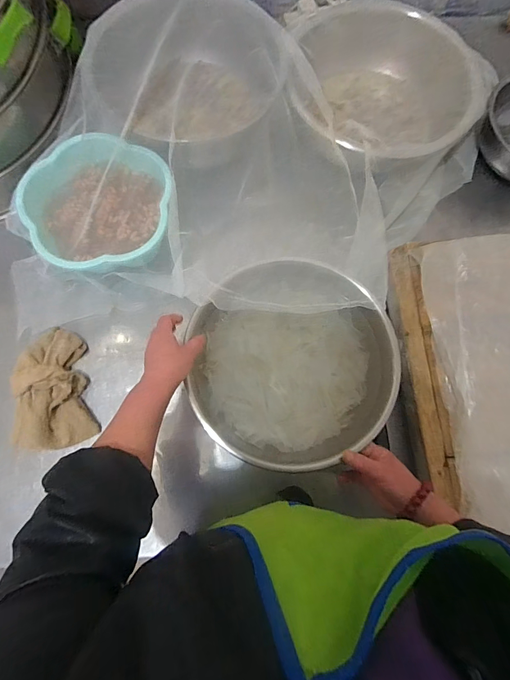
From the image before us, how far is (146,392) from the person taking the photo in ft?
1.35

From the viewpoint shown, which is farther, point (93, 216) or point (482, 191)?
point (482, 191)

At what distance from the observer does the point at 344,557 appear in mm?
270

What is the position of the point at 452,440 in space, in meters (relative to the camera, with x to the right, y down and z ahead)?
(0.319, 0.162, 0.555)

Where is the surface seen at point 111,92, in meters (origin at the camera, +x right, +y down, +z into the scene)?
(-0.276, -0.475, 0.647)

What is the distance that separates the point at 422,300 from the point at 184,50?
70.7 cm

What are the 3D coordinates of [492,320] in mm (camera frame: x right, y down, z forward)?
(416, -34, 598)

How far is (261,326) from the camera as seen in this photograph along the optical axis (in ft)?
1.97

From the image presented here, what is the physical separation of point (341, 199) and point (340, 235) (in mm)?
76

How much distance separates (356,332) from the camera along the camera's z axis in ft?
1.98

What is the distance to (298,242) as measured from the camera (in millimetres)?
587

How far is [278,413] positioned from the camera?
57.0 centimetres

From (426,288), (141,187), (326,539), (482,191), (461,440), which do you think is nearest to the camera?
(326,539)

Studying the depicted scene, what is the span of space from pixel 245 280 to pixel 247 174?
0.636 feet

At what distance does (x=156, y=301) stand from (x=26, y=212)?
0.862ft

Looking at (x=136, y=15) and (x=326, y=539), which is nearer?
(x=326, y=539)

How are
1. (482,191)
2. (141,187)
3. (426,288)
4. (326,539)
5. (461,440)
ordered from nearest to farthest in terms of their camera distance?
(326,539) → (461,440) → (426,288) → (141,187) → (482,191)

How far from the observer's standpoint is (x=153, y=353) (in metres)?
0.46

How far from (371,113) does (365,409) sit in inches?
26.71

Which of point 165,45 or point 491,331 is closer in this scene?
point 491,331

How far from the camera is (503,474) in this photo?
54.5 centimetres

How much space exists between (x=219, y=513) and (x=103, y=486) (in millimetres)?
309

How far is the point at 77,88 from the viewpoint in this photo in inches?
25.47
